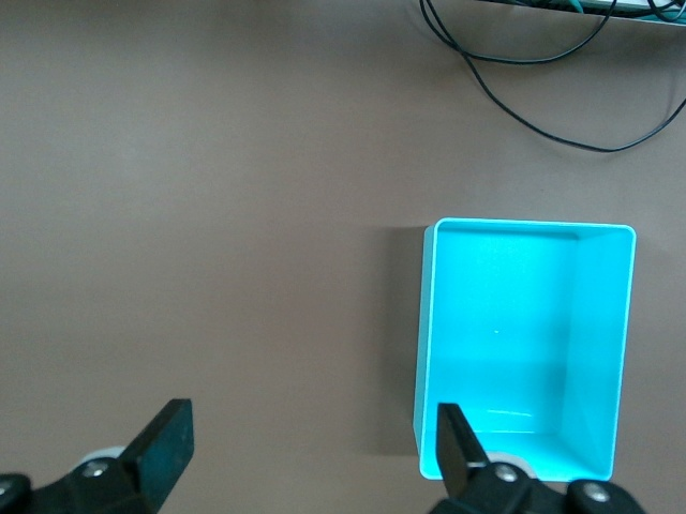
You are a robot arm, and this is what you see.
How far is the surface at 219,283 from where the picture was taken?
578 mm
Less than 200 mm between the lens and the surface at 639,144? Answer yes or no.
No
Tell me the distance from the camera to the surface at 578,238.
583 mm
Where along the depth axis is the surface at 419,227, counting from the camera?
580 mm
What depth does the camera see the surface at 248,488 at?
601 mm
